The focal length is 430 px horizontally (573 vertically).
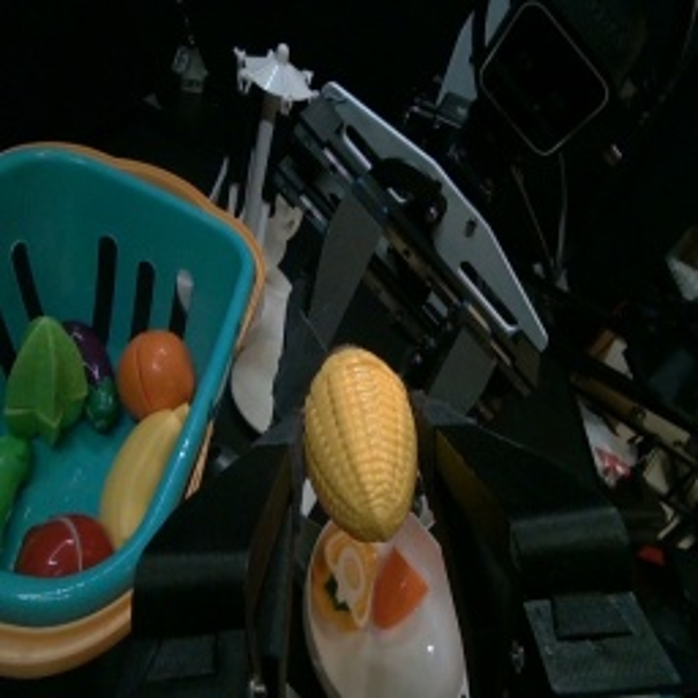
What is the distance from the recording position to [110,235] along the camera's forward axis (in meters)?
0.263

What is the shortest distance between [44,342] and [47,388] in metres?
0.020

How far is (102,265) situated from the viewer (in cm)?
26.8

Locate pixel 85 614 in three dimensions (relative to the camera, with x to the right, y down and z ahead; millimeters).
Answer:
(-85, 64, 137)

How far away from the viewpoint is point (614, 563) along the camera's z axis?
2.83 inches

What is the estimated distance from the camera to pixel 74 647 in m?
0.132

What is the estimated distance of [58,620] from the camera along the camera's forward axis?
13.2 cm

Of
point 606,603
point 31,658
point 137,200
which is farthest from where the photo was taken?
point 137,200

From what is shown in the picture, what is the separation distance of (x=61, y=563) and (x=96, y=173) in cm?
16.3

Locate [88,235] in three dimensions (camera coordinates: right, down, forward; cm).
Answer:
(-16.1, -5.4, 26.1)

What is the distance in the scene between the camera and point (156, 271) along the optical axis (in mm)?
272

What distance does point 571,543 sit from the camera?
2.85 inches

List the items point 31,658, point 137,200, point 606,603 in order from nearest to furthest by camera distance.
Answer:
point 606,603 < point 31,658 < point 137,200

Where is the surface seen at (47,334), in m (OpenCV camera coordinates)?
(-0.160, -0.007, 0.223)

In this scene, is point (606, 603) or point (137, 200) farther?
point (137, 200)

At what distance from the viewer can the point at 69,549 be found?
0.645 ft

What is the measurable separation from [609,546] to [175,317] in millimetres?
265

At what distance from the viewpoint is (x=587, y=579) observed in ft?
0.235

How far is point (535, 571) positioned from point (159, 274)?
26.1cm

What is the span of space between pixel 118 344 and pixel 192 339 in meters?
0.051
